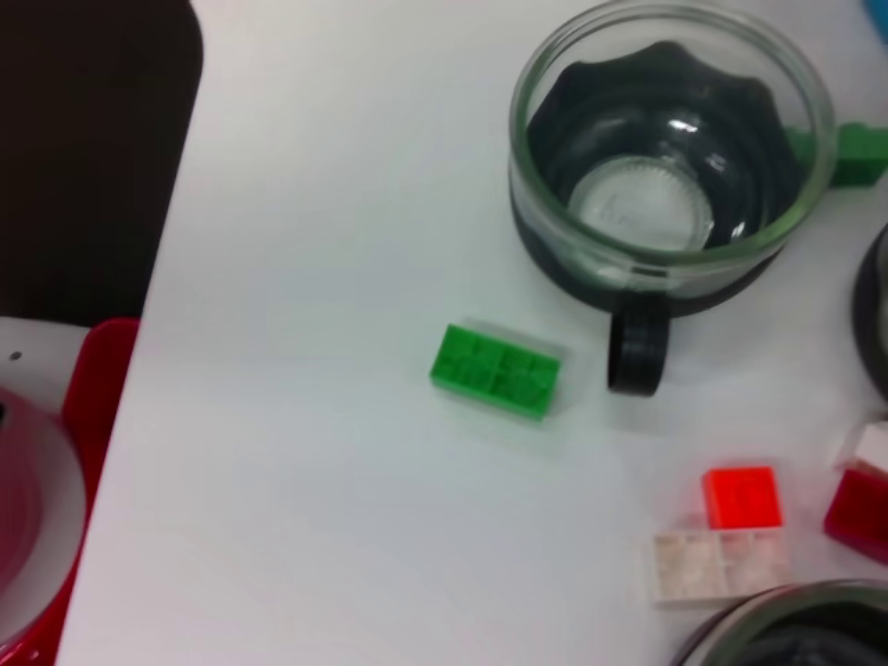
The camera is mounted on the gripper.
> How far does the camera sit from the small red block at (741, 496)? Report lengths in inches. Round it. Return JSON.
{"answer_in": 8}
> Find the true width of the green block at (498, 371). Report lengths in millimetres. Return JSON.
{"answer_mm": 17}
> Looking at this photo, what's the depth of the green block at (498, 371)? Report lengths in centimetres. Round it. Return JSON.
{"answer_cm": 22}
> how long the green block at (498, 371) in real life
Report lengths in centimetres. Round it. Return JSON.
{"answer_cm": 3}
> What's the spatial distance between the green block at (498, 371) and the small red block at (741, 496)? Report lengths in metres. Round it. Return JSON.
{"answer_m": 0.07}
